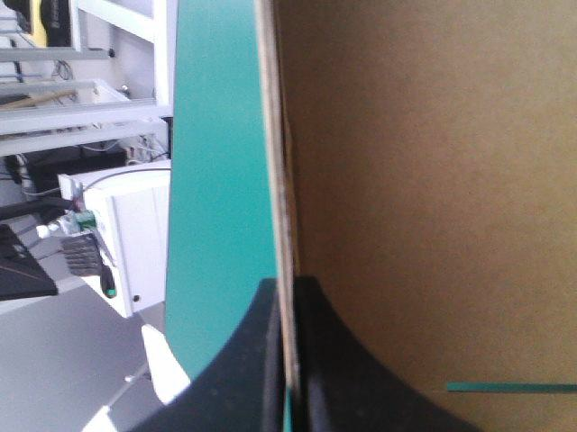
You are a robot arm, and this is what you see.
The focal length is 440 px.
the spot at (203, 181) camera distance:
18 inches.
distance from camera to the spot at (37, 121):
54 inches.
range to the spot at (229, 55):
14 inches.
range the spot at (203, 181) to the spot at (308, 292):
14 inches.
spatial distance the spot at (37, 121) to the spot at (373, 391):
60 inches.
distance from camera to the spot at (373, 391):
3 inches.
